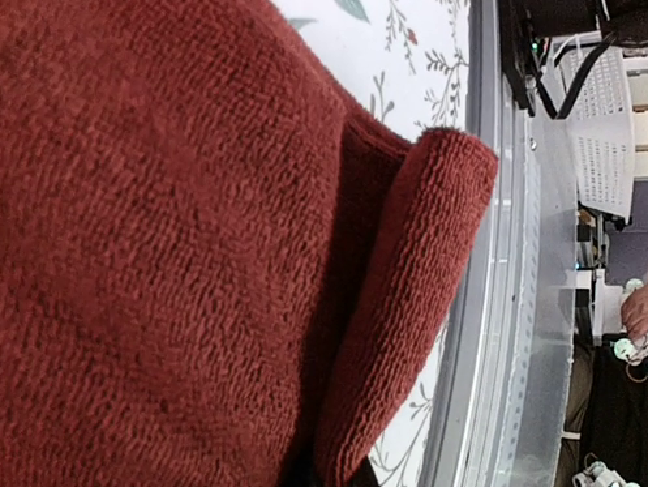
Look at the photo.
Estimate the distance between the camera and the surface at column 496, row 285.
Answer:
9.0 inches
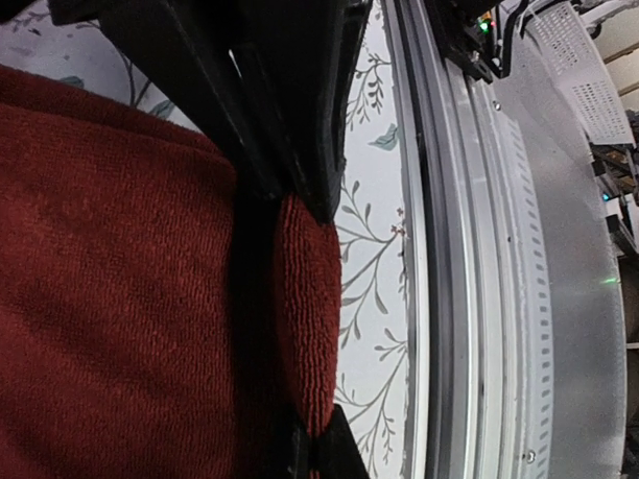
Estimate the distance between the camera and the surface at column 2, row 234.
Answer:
2.7 inches
